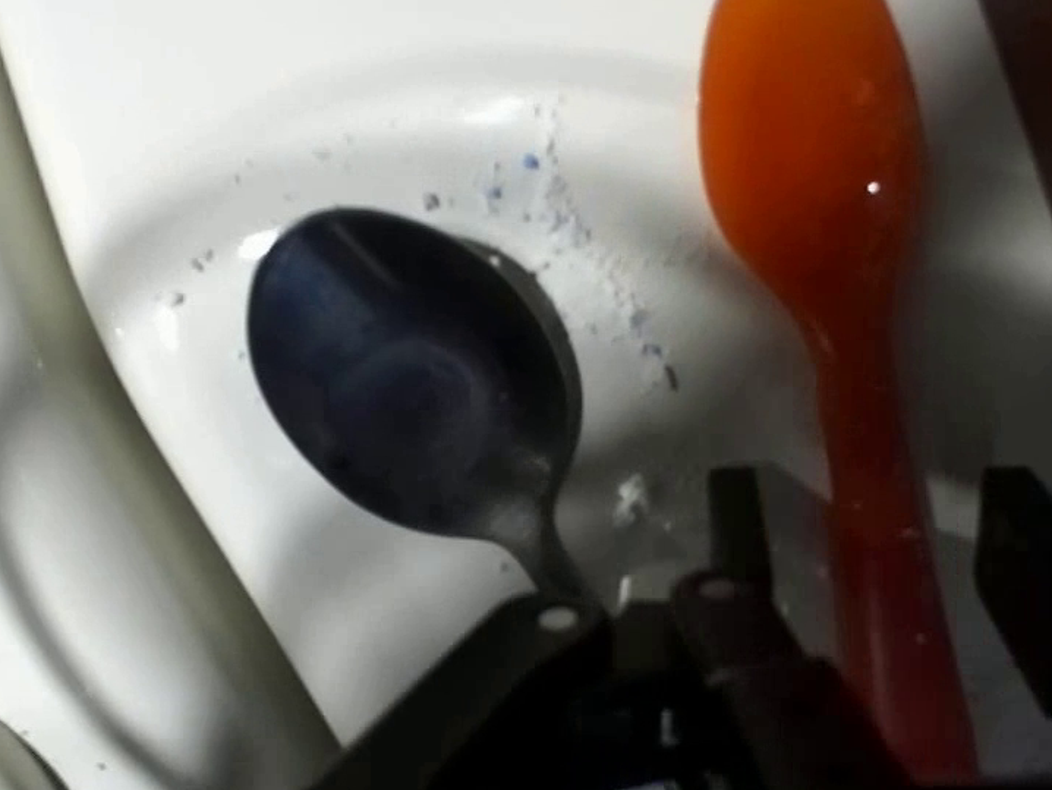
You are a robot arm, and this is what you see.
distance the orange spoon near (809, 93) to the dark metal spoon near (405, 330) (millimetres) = 65
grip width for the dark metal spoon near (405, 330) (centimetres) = 5
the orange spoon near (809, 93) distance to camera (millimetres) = 151
